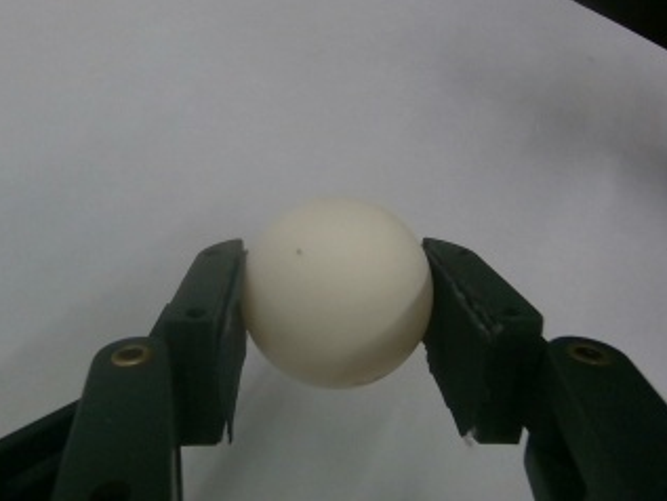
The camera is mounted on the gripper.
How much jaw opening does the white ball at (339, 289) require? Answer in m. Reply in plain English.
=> For the white ball at (339, 289), the width is 0.033 m.
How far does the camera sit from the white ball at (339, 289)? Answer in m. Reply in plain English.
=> Relative to the camera, the white ball at (339, 289) sits at a depth of 0.073 m.
